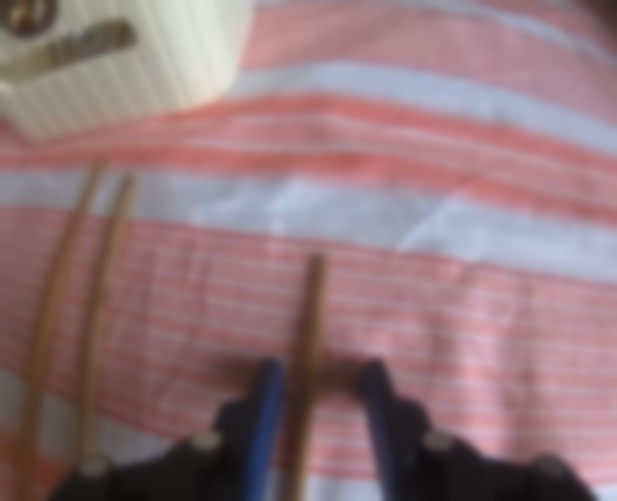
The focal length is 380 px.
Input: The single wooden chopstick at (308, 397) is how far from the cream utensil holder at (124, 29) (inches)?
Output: 6.8
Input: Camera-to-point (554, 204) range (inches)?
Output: 5.5
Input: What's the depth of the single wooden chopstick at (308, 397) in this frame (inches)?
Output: 4.6
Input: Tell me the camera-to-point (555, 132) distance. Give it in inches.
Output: 6.2
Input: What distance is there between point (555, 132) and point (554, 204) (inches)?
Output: 1.9
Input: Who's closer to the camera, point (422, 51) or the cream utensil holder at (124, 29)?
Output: cream utensil holder at (124, 29)
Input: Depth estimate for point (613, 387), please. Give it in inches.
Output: 4.1
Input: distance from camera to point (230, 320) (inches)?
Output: 5.2
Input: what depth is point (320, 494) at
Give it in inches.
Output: 4.1
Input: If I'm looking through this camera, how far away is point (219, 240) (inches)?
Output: 5.8
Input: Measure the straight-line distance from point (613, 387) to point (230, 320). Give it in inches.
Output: 6.0
